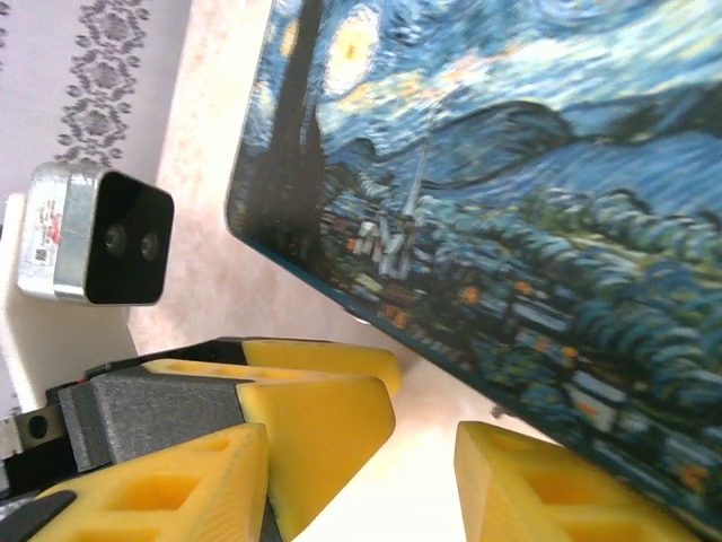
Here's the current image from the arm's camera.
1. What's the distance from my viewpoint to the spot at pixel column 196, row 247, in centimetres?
40.7
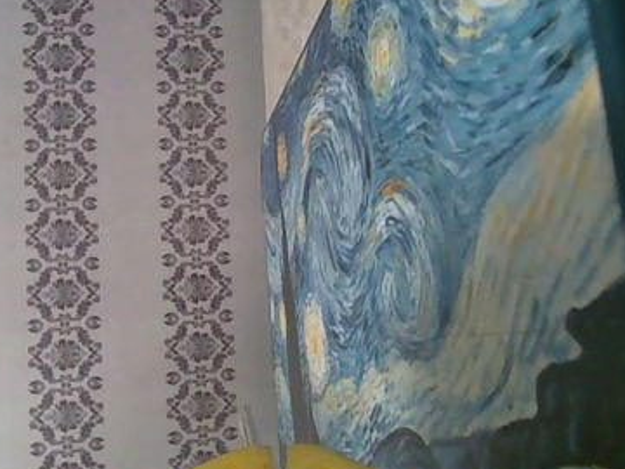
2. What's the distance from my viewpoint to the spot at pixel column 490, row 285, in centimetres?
7.9
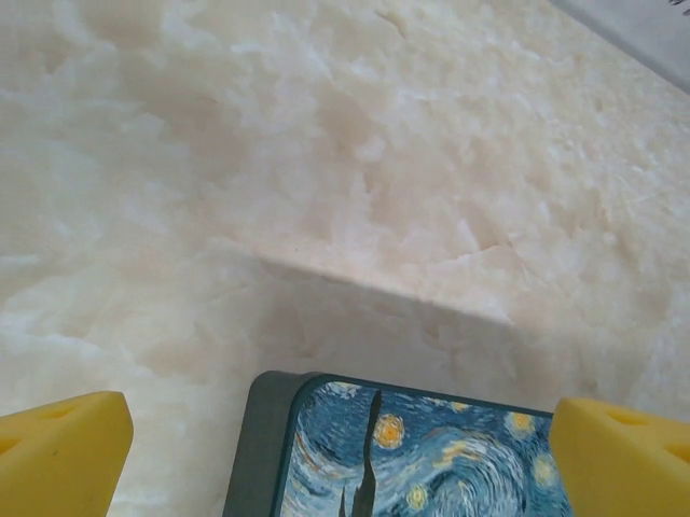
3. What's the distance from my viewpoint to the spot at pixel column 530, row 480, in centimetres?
18.4
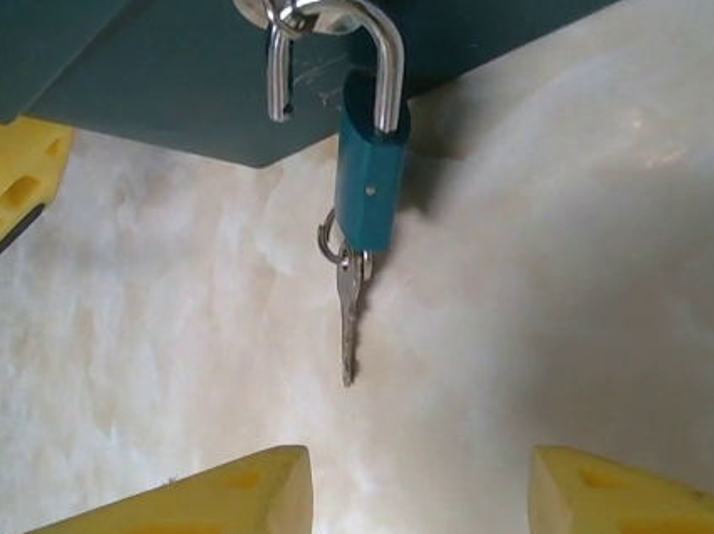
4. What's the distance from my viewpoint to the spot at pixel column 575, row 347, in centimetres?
10.1
